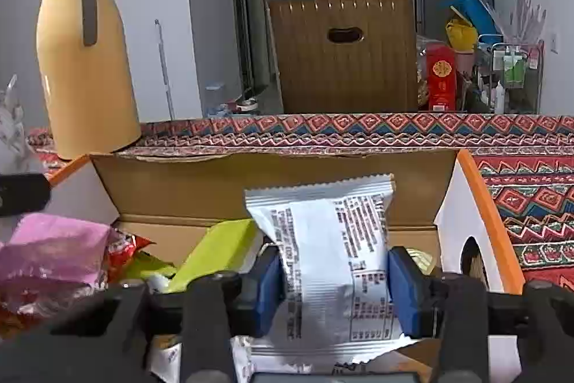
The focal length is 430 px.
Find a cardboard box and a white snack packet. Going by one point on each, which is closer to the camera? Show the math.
Cardboard box: at (345, 52), depth ≈ 111.6 cm
White snack packet: at (335, 315), depth ≈ 13.2 cm
Comparison: 13.2 < 111.6
Answer: white snack packet
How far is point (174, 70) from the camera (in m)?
2.736
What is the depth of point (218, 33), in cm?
303.8
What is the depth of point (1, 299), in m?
0.154
